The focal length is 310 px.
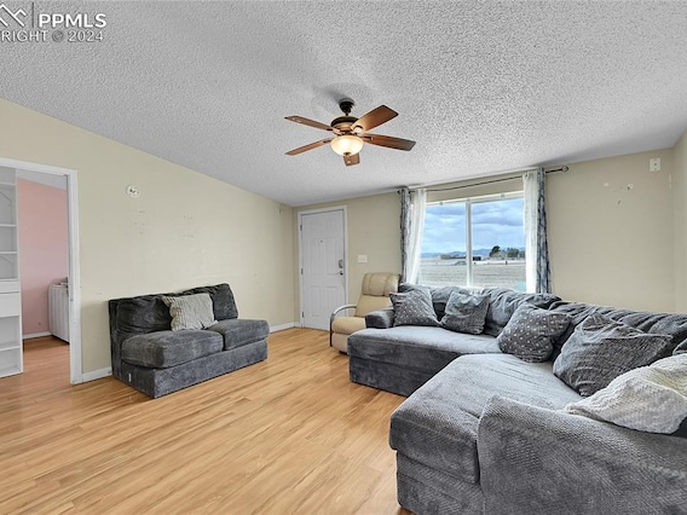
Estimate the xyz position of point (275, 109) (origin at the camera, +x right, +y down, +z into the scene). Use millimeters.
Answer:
(-609, -1323, 2771)

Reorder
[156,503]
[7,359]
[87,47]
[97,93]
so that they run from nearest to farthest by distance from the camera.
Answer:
1. [156,503]
2. [87,47]
3. [97,93]
4. [7,359]

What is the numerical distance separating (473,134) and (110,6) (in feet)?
9.45

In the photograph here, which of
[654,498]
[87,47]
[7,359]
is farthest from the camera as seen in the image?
[7,359]

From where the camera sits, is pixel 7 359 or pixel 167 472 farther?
pixel 7 359

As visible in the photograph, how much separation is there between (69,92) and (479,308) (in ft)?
14.0

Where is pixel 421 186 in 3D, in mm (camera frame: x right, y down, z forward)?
(1126, -1023, 4492)

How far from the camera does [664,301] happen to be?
10.4 ft

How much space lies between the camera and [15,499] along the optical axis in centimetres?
163

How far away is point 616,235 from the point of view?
3.36 m

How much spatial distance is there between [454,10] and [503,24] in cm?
30

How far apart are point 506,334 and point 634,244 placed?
78.1 inches

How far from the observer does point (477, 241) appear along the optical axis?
4214 millimetres

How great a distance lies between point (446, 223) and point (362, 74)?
9.09 feet

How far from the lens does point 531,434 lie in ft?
3.75

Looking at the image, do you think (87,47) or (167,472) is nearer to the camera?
(167,472)

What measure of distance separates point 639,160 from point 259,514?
4.50m

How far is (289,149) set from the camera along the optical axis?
3.54 meters

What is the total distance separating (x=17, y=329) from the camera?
354 cm

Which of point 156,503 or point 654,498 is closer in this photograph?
point 654,498

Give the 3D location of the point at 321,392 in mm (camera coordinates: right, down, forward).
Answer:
(-210, 1266, 2922)

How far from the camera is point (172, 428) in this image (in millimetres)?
2330

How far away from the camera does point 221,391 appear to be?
2.99 metres
